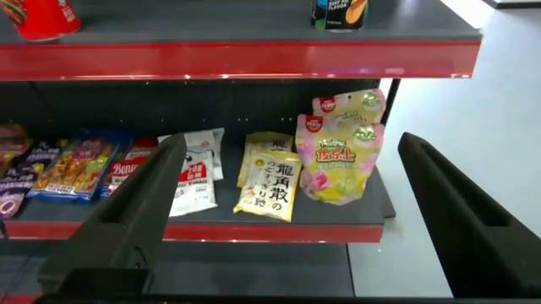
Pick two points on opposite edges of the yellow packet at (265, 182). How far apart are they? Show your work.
True size ≈ 12.0 cm
Edge pixels: (246, 179), (295, 188)
Size in the image = sqrt((295 - 246)^2 + (188 - 179)^2) = 50 px
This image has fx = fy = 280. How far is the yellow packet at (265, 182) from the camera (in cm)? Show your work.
Distance = focal length * true size / size in the image = 280 * 12.0 / 50 = 67.2 cm
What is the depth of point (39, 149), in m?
0.786
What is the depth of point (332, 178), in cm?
59.7
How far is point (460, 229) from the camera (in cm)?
8.3
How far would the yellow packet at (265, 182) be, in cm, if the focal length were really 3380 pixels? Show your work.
Distance = focal length * true size / size in the image = 3380 * 12.0 / 50 = 811.2 cm
